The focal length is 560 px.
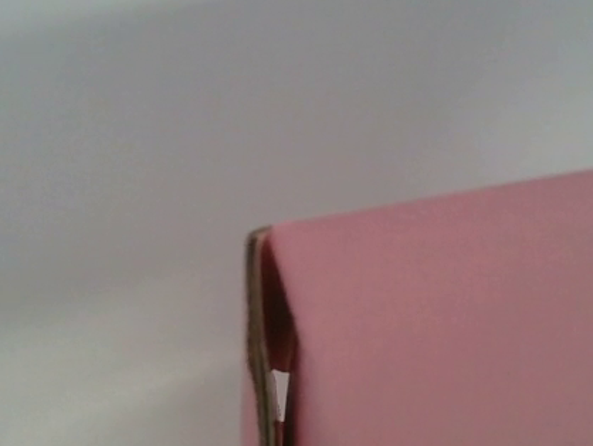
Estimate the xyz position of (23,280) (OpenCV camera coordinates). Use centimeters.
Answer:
(-10.9, 2.3, 21.7)

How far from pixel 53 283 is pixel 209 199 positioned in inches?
2.87

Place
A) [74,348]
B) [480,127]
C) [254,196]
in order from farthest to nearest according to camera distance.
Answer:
[480,127], [254,196], [74,348]

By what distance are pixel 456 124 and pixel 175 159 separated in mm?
140

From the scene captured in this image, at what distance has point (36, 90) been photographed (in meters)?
0.24

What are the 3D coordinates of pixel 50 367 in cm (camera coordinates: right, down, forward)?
(-9.6, 5.6, 21.1)

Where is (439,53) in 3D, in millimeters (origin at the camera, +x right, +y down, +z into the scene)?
(73, -86, 294)

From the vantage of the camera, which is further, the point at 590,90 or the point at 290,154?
the point at 590,90

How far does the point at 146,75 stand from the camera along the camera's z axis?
0.830ft

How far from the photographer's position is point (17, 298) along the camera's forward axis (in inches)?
8.47

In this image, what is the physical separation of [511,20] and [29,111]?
0.25m

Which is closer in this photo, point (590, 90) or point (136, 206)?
point (136, 206)

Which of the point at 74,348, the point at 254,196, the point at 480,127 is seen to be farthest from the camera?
the point at 480,127

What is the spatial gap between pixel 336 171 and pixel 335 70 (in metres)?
0.05

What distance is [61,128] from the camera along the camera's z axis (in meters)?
0.24

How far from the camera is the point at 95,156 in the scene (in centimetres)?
23.8

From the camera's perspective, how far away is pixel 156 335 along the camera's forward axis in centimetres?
22.3

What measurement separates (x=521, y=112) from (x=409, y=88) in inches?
2.48

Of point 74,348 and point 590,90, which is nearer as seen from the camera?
point 74,348

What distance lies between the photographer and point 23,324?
8.39 inches

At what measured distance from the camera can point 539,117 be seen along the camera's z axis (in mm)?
298

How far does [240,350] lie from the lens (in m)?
0.23

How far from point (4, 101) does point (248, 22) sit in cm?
11.6
